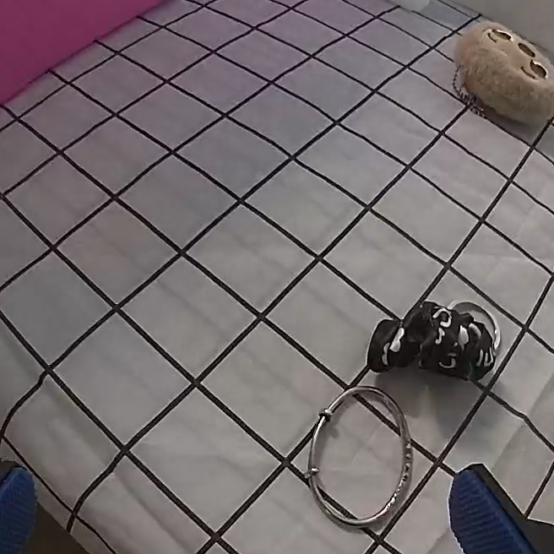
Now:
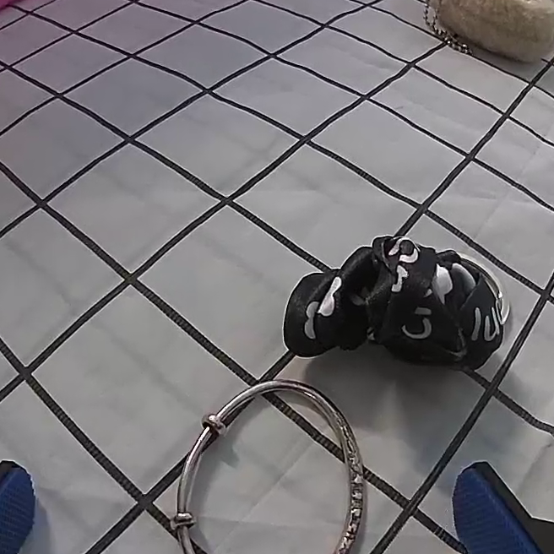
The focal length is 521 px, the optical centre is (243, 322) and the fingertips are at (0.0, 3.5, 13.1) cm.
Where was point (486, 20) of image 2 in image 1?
[501, 96]
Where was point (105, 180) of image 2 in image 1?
[227, 236]
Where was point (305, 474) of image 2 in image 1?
[378, 443]
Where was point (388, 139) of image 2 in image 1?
[426, 207]
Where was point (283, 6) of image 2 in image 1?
[339, 67]
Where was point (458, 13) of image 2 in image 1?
[480, 86]
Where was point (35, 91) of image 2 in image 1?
[149, 144]
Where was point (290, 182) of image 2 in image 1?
[360, 244]
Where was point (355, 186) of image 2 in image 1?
[403, 247]
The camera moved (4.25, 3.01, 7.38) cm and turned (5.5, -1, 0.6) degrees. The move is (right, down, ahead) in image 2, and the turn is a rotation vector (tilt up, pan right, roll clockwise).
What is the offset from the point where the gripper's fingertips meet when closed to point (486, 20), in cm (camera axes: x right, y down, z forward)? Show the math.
Match in image 1: (501, 96)
Lens distortion: too large to triangulate
Estimated depth ≈ 19.0 cm
Right of the camera ≈ 11.1 cm
Down from the camera ≈ -13.8 cm
Offset = (right, down, depth) - fingertips = (11.1, -13.8, 19.0) - (0.0, 3.5, 13.1) = (11.1, -17.3, 5.9) cm
Between the fingers? no
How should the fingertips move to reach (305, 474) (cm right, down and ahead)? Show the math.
Match in image 1: (378, 443)
Lens distortion: too large to triangulate
Estimated depth ≈ 11.6 cm
Right of the camera = (x - centre x) · depth / focal length = (305 - 243) · 11.6 / 521 = 1.4 cm
Down from the camera = (y - centre y) · depth / focal length = (474 - 322) · 11.6 / 521 = 3.4 cm
Offset = (right, down, depth) - fingertips = (1.4, 3.4, 11.6) - (0.0, 3.5, 13.1) = (1.4, -0.1, -1.5) cm
Between the fingers? yes
